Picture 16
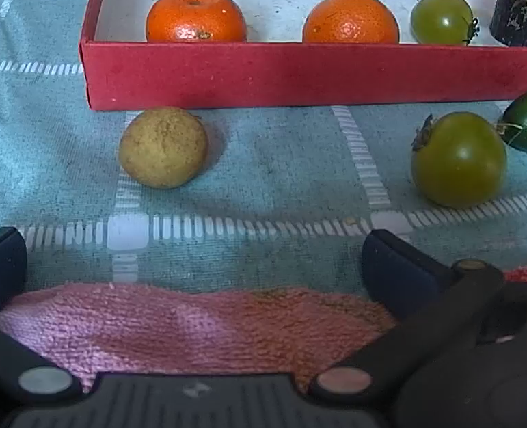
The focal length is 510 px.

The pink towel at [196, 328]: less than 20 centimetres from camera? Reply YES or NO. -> YES
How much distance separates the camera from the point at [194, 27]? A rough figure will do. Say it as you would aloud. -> twenty centimetres
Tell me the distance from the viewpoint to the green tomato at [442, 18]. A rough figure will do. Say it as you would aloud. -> twenty-four centimetres
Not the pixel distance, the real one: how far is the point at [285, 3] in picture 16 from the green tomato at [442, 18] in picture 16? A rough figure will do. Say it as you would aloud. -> nine centimetres
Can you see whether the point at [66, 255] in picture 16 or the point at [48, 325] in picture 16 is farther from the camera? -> the point at [66, 255] in picture 16
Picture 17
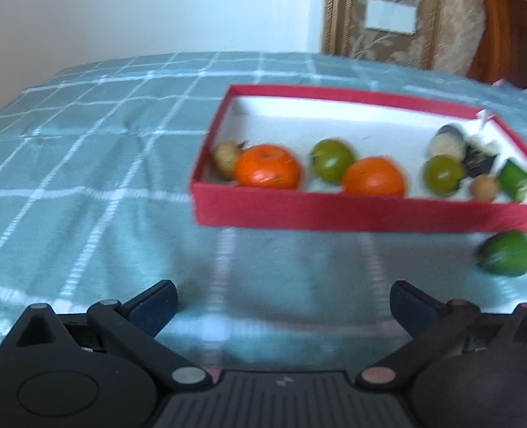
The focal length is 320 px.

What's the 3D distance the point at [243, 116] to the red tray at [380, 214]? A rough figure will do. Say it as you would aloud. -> twenty centimetres
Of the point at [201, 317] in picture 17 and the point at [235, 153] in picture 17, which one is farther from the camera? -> the point at [235, 153] in picture 17
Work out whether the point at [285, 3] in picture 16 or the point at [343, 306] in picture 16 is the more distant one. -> the point at [285, 3] in picture 16
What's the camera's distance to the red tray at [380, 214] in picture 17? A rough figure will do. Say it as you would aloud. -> nineteen centimetres
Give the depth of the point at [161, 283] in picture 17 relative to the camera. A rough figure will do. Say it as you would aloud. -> thirteen centimetres
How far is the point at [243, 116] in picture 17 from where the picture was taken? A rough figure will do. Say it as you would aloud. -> thirty-three centimetres
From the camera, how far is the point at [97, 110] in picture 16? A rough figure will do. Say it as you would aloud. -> twenty centimetres
